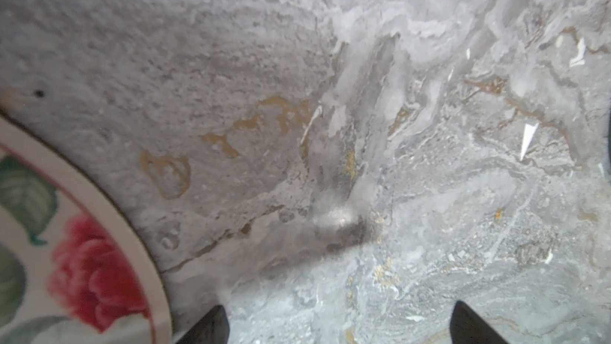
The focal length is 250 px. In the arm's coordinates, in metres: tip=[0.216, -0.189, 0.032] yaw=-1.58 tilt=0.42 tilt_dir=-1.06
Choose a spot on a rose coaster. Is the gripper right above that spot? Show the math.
Rose coaster: at (45, 272)
Where the gripper would land: (325, 279)
Error right in the image ~ -0.088 m
Error up in the image ~ 0.026 m
Image right, in the arm's axes = (cos(yaw), sin(yaw)) = (cos(-1.58), sin(-1.58)) = (-0.009, -1.000)
Image up, in the arm's axes = (-sin(yaw), cos(yaw)) = (1.000, -0.009)
Move = error right * image right + error up * image up = -0.088 * (-0.009, -1.000) + 0.026 * (1.000, -0.009) = (0.027, 0.088) m
Target = tip + move = (0.216, -0.189) + (0.027, 0.088) = (0.243, -0.101) m
Distance to move = sqrt(0.027**2 + 0.088**2) = 0.092 m
Lined up (within 0.02 m)? 0.092 >= 0.02, so no
